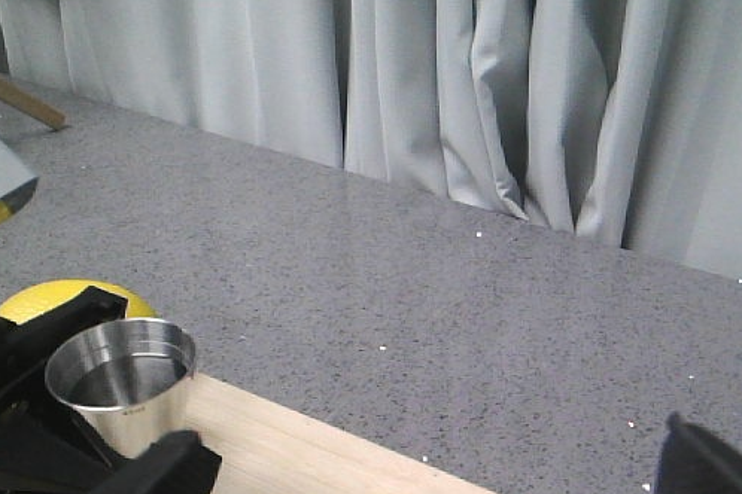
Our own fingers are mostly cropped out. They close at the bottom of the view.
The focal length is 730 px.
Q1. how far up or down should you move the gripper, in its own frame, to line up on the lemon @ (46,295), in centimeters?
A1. The up/down move of the end effector in its own frame that lines it up with the lemon @ (46,295) is 6.9 centimeters down.

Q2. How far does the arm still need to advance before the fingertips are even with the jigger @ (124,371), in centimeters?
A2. About 13.7 centimeters along the axis.

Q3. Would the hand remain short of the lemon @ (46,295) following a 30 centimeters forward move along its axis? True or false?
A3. False

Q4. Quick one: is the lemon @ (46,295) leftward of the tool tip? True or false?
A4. True

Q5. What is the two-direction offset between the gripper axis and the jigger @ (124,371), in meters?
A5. The gripper should go 0.112 meters left and 0.052 meters down.

